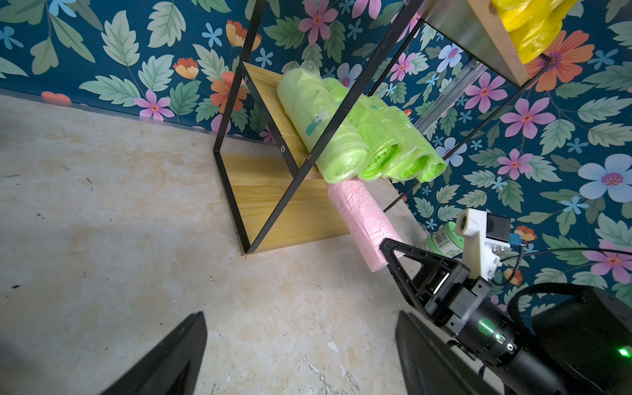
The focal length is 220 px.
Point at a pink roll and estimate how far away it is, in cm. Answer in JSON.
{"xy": [369, 225], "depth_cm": 29.3}
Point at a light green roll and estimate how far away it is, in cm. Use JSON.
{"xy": [310, 106], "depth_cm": 23.6}
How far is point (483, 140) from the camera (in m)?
0.625
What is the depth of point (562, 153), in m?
0.509
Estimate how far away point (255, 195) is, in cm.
39.8
